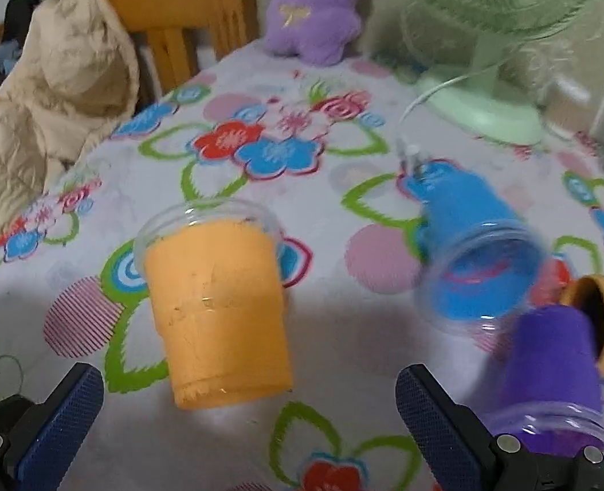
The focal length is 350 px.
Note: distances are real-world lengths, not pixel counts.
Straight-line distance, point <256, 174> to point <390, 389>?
They're about 19.0 cm apart.
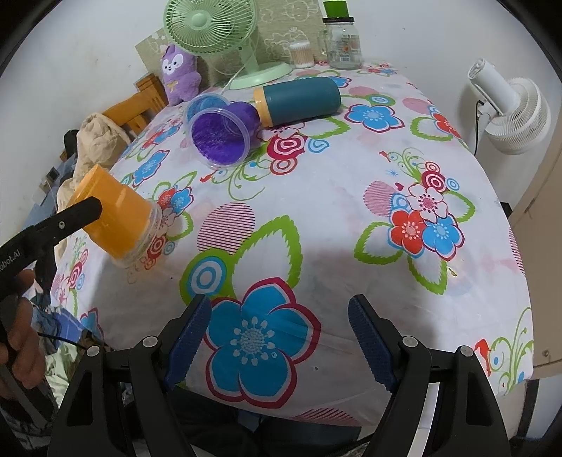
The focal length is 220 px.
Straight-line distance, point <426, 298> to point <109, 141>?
They're about 99.0 cm apart.
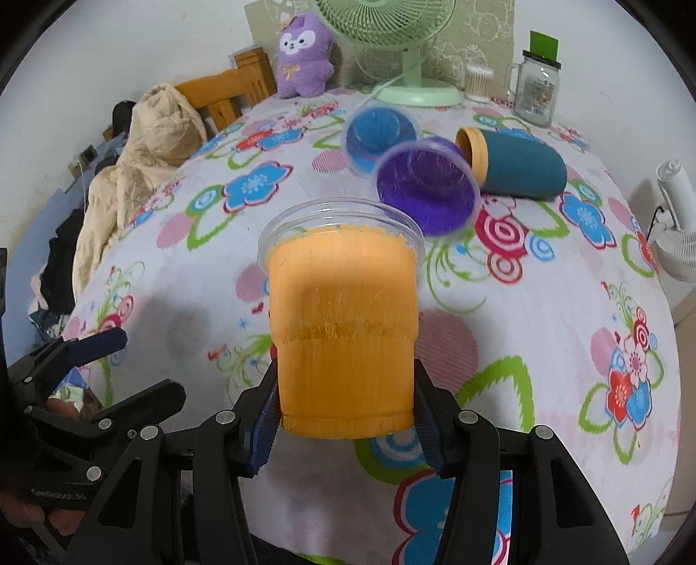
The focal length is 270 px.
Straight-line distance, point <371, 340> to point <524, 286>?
They're about 14.7 cm apart.
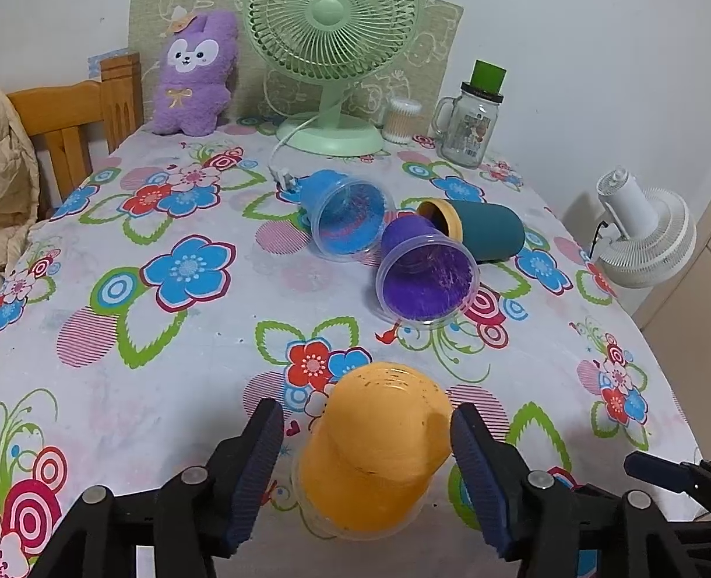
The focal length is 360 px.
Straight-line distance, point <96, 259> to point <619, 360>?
They're about 53.6 cm apart.
